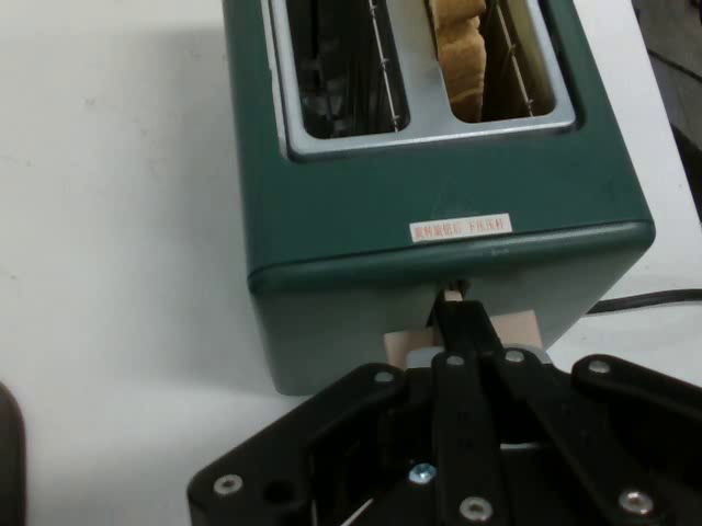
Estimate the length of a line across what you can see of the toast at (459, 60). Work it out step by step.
Physical size: about 1.6 cm
Endpoints: (439, 61), (485, 60)
Size in pixels = sqrt((485 - 439)^2 + (61 - 60)^2) = 46 px
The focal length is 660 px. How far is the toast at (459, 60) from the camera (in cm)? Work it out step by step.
Distance = focal length * physical size / size in pixels = 660 * 1.6 / 46 = 23.0 cm
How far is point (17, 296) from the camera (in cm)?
35.0
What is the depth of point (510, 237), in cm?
19.6
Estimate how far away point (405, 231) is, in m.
0.195
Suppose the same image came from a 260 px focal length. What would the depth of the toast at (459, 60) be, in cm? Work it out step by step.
Distance = focal length * physical size / size in pixels = 260 * 1.6 / 46 = 9.0 cm
